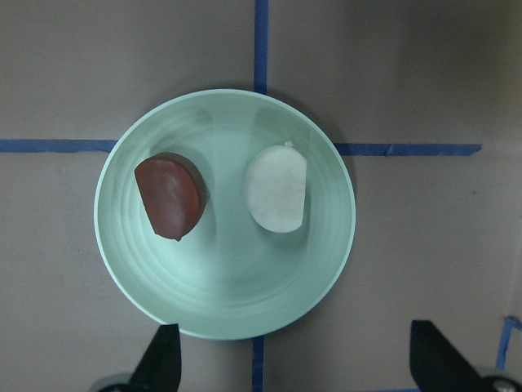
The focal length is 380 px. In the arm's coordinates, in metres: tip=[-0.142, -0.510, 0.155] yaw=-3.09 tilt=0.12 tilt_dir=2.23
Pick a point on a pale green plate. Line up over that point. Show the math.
Pale green plate: pixel (236, 279)
Going straight down, the gripper lands at: (265, 225)
Error right in the image ≈ -0.026 m
Error up in the image ≈ -0.048 m
Image right, in the arm's axes = (cos(yaw), sin(yaw)) = (cos(-3.09), sin(-3.09)) = (-0.999, -0.052)
Image up, in the arm's axes = (-sin(yaw), cos(yaw)) = (0.052, -0.999)
Move = error right × image right + error up × image up = -0.026 × (-0.999, -0.052) + (-0.048) × (0.052, -0.999) = (0.023, 0.049) m
Goal = tip + move = (-0.142, -0.510) + (0.023, 0.049) = (-0.119, -0.461) m
Distance to move = √(0.023² + 0.049²) = 0.054 m
Lined up to begin with (within 0.02 m)? 0.054 ≥ 0.02, so no
